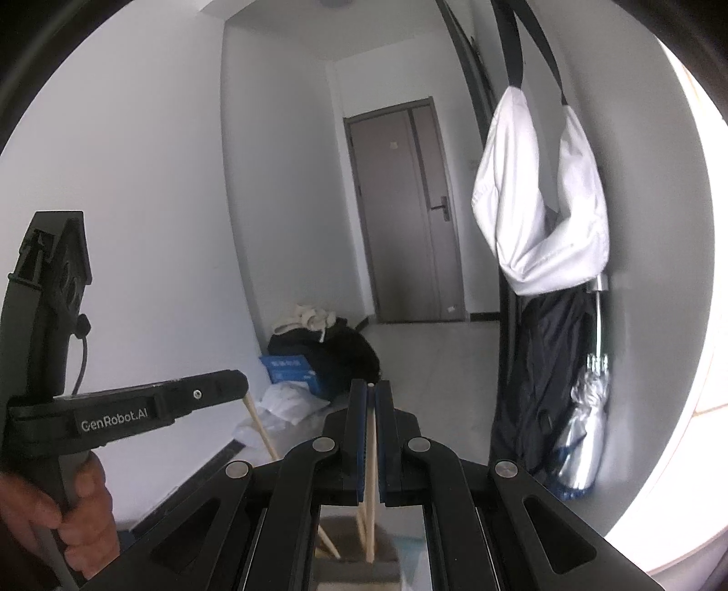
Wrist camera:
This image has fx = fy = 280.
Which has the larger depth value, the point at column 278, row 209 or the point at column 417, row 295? The point at column 417, row 295
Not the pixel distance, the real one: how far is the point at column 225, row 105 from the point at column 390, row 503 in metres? Around 1.73 m
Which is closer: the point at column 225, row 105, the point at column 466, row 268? The point at column 225, row 105
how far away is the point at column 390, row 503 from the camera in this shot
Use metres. Around 0.07 m
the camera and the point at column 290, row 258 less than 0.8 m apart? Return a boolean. False
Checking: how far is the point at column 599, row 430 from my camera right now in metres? Around 0.27 m
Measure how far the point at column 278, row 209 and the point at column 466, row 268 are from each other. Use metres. Around 1.56 m
